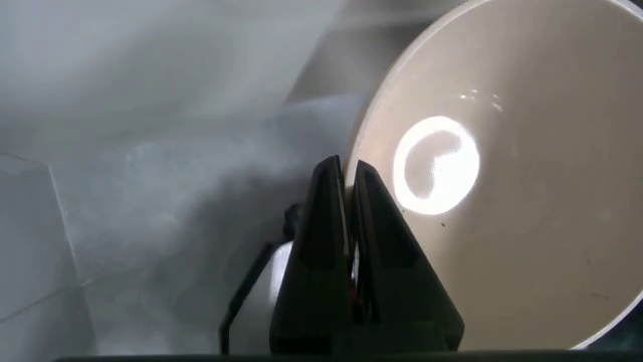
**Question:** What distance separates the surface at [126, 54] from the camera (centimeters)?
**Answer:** 27.2 cm

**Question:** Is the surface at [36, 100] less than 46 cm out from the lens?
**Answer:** Yes

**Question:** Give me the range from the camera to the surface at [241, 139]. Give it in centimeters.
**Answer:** 72.2 cm

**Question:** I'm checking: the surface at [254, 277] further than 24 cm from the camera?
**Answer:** Yes

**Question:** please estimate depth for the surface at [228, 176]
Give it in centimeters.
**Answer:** 70.8 cm

